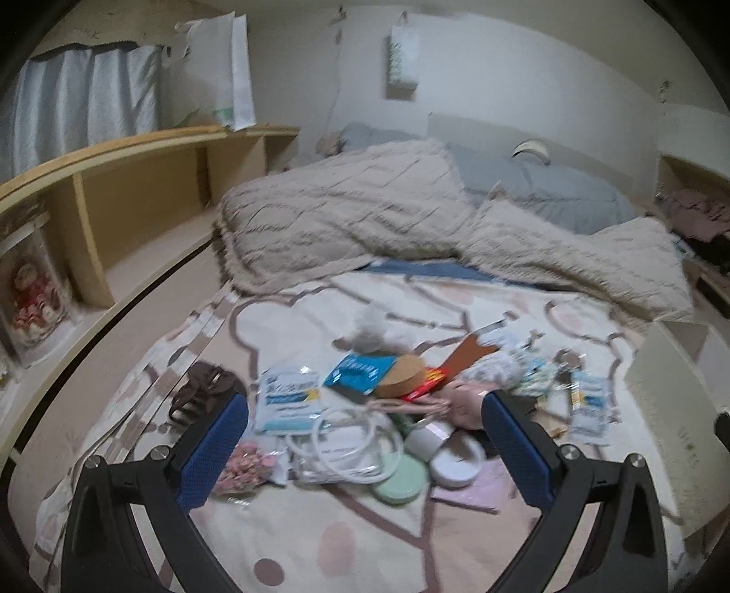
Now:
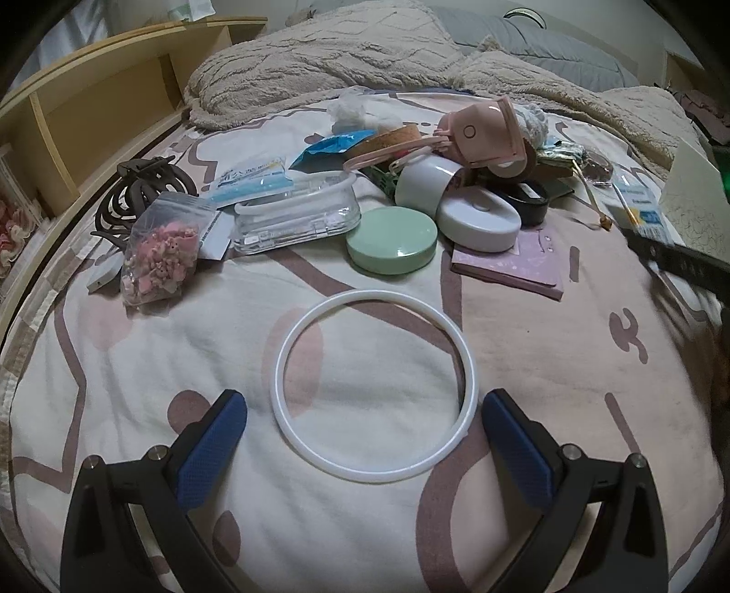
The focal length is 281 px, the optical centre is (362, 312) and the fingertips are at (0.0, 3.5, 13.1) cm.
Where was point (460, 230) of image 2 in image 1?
[441, 478]
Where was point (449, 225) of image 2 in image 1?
[435, 474]
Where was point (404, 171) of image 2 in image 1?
[413, 432]
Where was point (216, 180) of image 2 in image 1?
[262, 384]
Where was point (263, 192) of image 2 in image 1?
[309, 430]
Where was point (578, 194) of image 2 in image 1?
[543, 404]
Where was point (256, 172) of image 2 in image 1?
[298, 394]
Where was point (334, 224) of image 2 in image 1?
[364, 475]
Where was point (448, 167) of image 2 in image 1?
[442, 432]
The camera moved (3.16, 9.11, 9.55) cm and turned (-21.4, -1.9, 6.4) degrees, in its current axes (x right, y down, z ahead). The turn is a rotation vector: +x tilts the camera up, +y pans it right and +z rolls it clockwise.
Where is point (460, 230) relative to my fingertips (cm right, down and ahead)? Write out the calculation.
Match in image 1: (441, 478)
Lens distortion: too large to triangulate
Depth by eye ≈ 13.8 cm
Right of the camera ≈ 5.2 cm
Down from the camera ≈ -4.4 cm
Offset = (right, down, depth) − fingertips = (5.2, -4.4, 13.8) − (0.0, 3.5, 13.1) = (5.2, -7.9, 0.7) cm
Between the fingers? no
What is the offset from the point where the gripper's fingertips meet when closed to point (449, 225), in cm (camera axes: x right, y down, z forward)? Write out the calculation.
Match in image 1: (435, 474)
Lens distortion: too large to triangulate
Depth by eye ≈ 14.2 cm
Right of the camera ≈ 4.7 cm
Down from the camera ≈ -4.7 cm
Offset = (right, down, depth) − fingertips = (4.7, -4.7, 14.2) − (0.0, 3.5, 13.1) = (4.7, -8.2, 1.1) cm
Between the fingers? no
